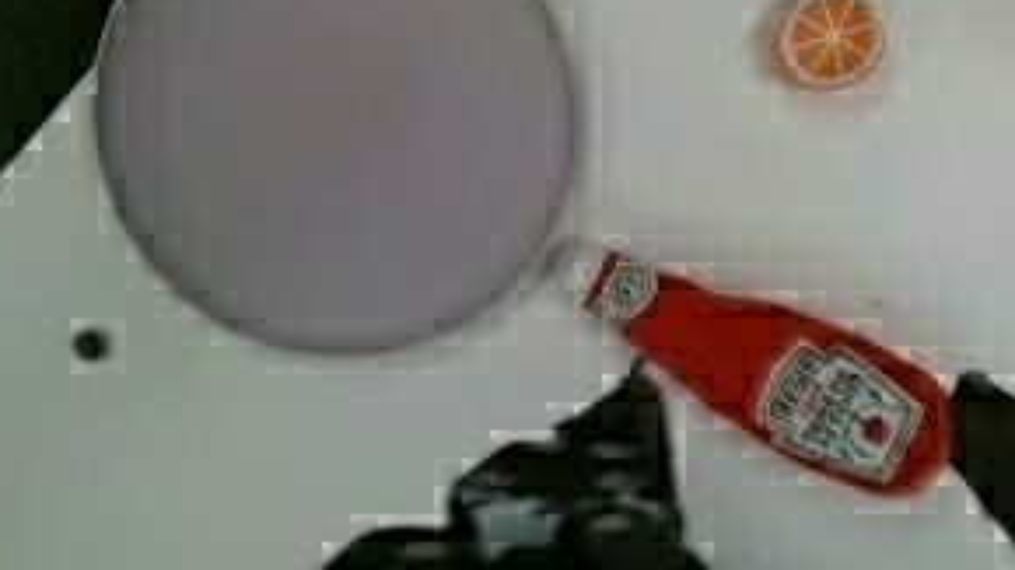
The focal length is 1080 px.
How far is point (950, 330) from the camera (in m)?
0.579
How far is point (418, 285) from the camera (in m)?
0.558
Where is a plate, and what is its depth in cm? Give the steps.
Pixel: (334, 110)
Endpoints: (96, 111), (575, 111)
Size in pixels = 575 - 96 = 479 px
Physical size: about 24.3 cm
Distance from the camera = focal length * physical size / size in pixels = 1080 * 24.3 / 479 = 54.8 cm
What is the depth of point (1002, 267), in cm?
58.1
